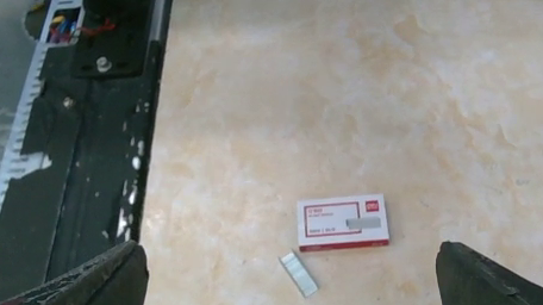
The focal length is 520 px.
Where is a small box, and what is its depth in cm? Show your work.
Location: (343, 222)
Opposite edges: (298, 226), (386, 219)
Size in pixels = √((386 - 298)² + (226 - 219)²) = 88 px
Physical size ≈ 6.7 cm
Distance from the camera = focal length × physical size / size in pixels = 520 × 6.7 / 88 = 39.6 cm
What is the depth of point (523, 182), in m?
0.413
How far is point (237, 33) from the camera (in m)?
0.520
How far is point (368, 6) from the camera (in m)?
0.524
